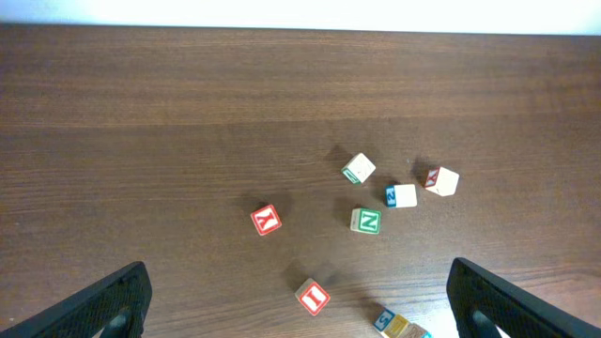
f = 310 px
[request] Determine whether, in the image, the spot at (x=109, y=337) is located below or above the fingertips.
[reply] Below.
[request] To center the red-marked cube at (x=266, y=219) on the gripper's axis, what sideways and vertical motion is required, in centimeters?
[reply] 4.4 centimeters to the left / 15.0 centimeters down.
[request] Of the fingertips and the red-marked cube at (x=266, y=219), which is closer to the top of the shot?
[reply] The red-marked cube at (x=266, y=219).
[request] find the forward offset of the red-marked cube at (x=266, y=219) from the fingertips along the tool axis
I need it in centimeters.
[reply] 24.4 centimeters.
